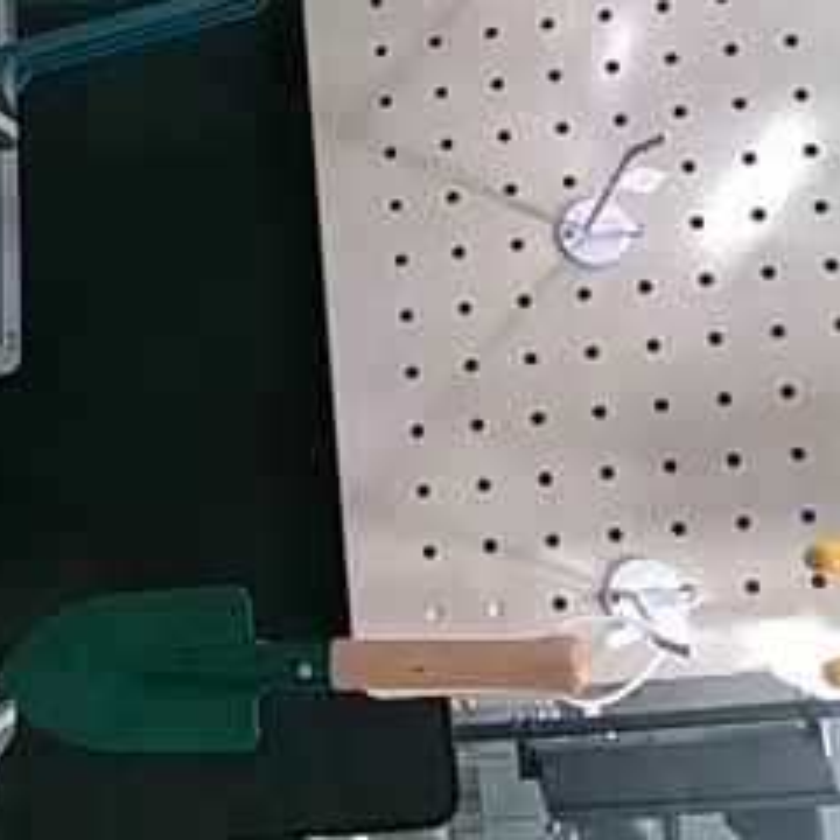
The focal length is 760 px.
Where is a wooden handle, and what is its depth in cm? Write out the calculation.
Position in the image: (544, 663)
Edge pixels: (334, 666), (586, 666)
Apparent size = 586 - 334 = 252 px
True size ≈ 8.7 cm
Depth = focal length · true size / apparent size = 760 · 8.7 / 252 = 26.2 cm
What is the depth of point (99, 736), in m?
0.278
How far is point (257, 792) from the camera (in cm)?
39.2
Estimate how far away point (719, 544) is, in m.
0.344
